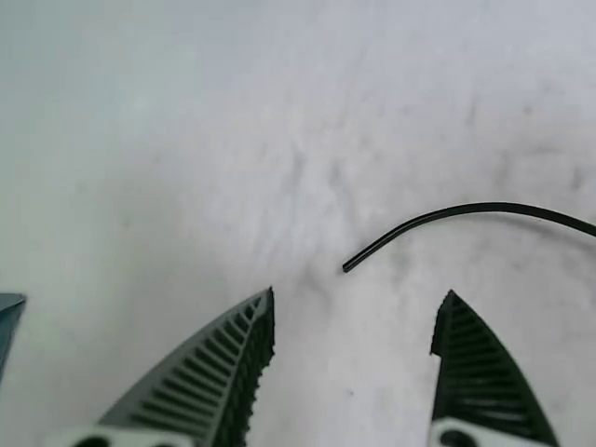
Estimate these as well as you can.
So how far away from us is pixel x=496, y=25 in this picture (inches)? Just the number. 7.9
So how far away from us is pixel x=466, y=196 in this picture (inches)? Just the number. 6.9
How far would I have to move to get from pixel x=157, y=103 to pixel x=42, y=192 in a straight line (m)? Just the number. 0.070
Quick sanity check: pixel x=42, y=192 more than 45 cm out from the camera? no
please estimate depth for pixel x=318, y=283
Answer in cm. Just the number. 17.3
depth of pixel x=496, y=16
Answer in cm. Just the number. 20.2
